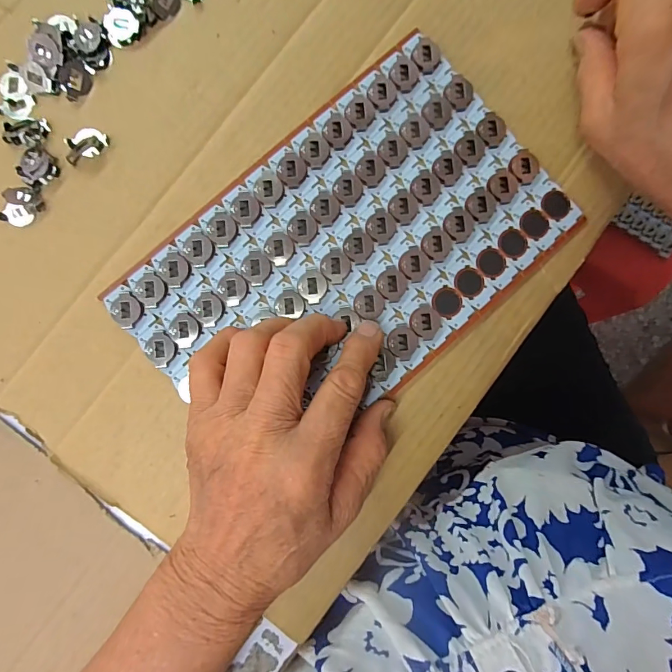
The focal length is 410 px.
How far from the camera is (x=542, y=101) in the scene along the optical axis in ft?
0.841

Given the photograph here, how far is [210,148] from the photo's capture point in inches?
9.87

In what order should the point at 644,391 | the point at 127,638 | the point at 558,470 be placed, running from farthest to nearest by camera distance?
the point at 644,391
the point at 558,470
the point at 127,638

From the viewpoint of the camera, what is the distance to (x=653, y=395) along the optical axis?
1054 mm

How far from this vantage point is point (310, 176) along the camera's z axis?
0.246 m

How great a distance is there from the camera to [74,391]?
0.240 m

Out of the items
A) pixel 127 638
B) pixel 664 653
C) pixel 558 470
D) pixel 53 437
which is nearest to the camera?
pixel 664 653

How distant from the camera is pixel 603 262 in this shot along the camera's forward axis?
60.5 cm

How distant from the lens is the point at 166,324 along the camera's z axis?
0.785ft

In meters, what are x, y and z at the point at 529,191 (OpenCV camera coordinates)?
(0.117, -0.088, 0.251)

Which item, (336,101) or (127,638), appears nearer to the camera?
(127,638)

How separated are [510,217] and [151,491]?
267mm

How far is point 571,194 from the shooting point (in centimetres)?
25.5

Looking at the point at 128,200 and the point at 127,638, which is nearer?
the point at 127,638

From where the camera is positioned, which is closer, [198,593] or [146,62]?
[198,593]

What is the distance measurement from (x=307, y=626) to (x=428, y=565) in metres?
0.080

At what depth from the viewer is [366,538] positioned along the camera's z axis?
0.802ft

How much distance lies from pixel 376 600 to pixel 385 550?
3.7 centimetres

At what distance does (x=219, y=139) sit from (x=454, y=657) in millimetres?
304

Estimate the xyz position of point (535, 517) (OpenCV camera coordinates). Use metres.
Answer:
(0.118, 0.107, 0.243)

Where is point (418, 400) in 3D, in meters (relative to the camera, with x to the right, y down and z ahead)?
(0.049, 0.039, 0.247)

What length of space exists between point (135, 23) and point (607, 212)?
308mm

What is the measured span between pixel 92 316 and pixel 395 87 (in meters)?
0.225
